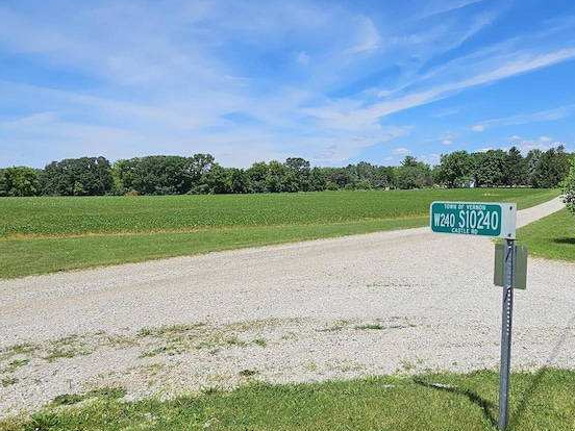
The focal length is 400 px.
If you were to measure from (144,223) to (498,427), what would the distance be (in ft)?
84.2

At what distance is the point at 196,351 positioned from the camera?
573cm

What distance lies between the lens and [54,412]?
4.03 meters

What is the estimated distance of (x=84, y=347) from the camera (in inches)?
234

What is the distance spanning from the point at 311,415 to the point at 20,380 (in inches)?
142

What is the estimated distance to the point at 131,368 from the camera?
519 centimetres

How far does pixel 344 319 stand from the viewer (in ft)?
23.5

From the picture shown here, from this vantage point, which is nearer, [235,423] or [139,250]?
[235,423]

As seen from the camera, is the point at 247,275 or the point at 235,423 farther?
the point at 247,275

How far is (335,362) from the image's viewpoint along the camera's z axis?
533 centimetres

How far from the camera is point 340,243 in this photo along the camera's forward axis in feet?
55.6

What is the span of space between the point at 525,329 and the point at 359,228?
1577 centimetres

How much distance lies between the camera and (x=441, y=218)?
347 cm

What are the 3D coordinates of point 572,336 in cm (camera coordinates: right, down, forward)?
(438, 187, 628)

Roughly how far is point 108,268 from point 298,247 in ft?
22.8

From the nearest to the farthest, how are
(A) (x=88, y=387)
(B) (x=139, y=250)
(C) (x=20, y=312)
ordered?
(A) (x=88, y=387)
(C) (x=20, y=312)
(B) (x=139, y=250)

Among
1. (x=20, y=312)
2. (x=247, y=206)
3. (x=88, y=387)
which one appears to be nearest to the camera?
(x=88, y=387)

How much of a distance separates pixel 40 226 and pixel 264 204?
32.0m

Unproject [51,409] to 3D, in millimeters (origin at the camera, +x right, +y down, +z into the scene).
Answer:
(-2444, 2012, 4169)

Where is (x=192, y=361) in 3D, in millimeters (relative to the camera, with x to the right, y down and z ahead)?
(-1267, 1944, 5360)

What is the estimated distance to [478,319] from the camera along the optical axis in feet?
23.4

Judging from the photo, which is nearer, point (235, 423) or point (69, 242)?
point (235, 423)

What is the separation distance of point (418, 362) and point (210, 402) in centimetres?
273
